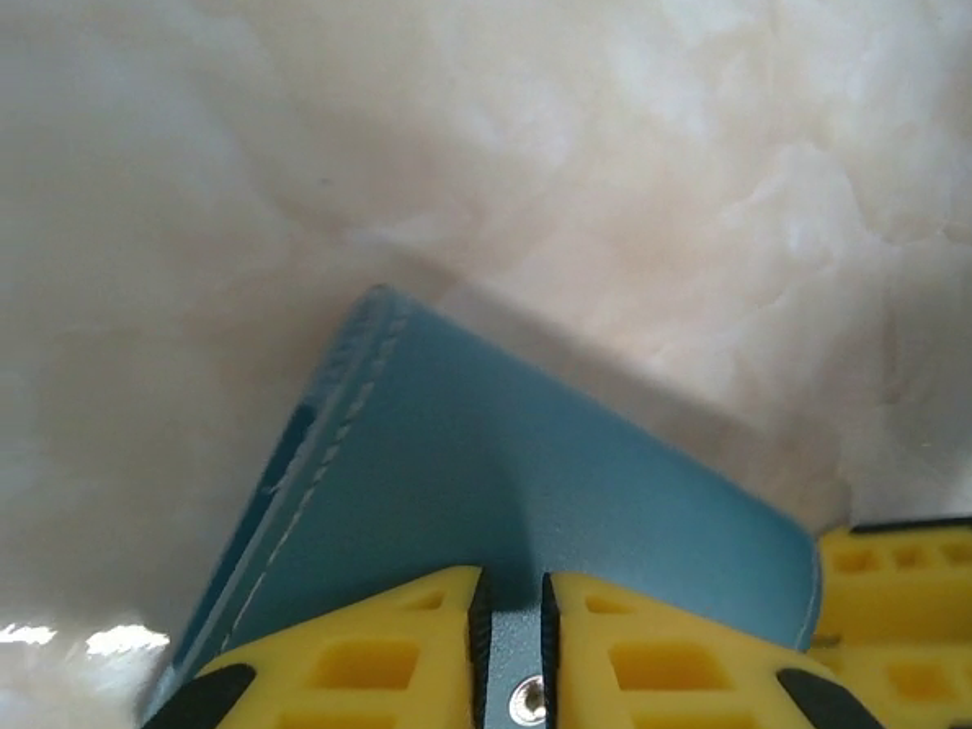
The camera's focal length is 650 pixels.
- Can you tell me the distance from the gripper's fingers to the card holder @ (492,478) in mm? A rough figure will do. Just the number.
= 19
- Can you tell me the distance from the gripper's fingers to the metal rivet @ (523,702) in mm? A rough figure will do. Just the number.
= 18
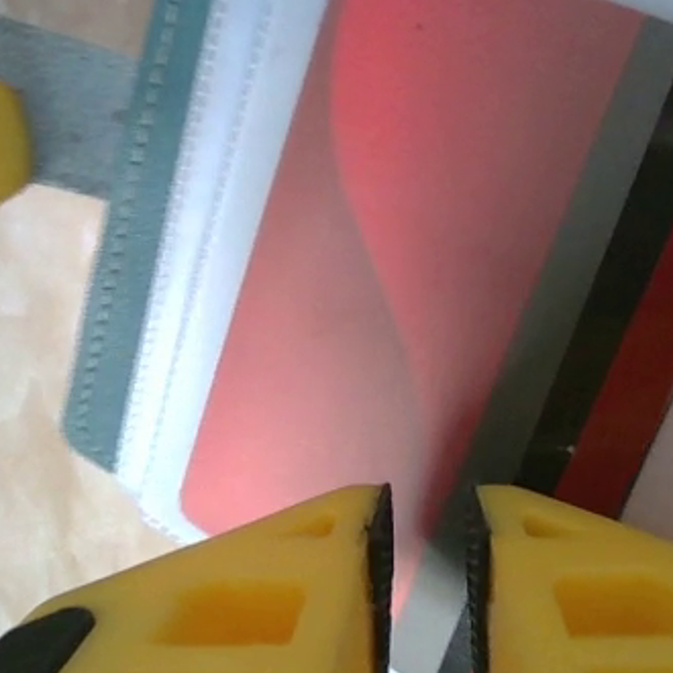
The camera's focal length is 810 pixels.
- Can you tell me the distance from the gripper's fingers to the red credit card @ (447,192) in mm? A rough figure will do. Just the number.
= 39
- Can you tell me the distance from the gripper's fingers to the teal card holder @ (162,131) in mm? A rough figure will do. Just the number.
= 63
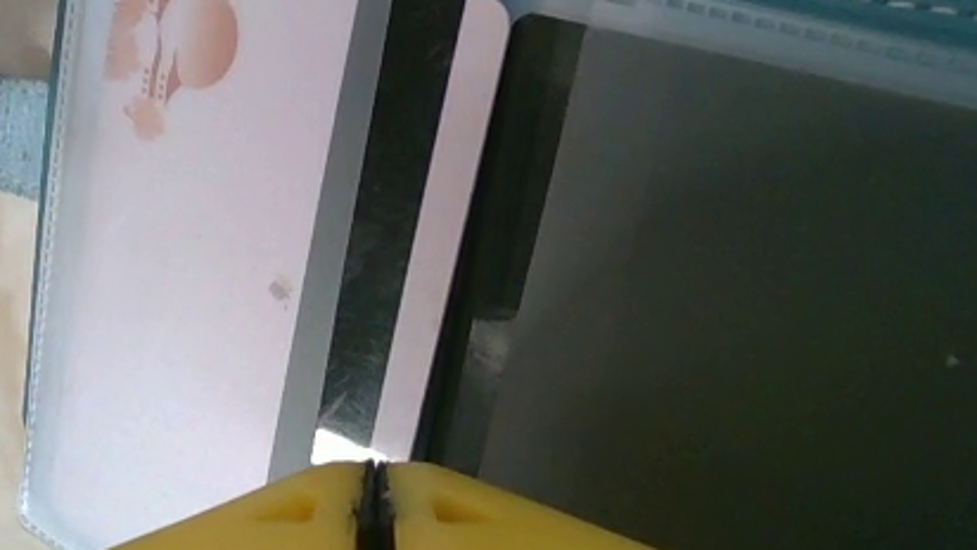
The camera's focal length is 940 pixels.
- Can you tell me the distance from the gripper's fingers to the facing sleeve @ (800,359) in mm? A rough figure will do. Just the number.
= 43
